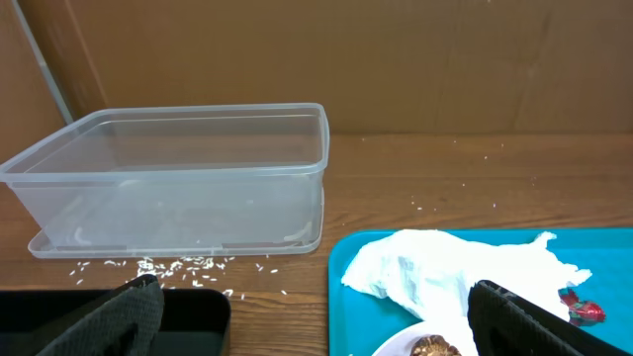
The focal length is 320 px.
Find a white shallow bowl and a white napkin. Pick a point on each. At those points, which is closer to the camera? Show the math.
White shallow bowl: at (453, 329), depth ≈ 23.9 cm
White napkin: at (420, 267), depth ≈ 26.4 cm
Compare the depths: 23.9 < 26.4
Answer: white shallow bowl
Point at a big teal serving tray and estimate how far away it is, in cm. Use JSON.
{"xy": [368, 317], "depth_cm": 26.8}
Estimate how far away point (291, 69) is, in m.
0.561
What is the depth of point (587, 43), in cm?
51.2
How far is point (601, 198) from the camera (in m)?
0.411
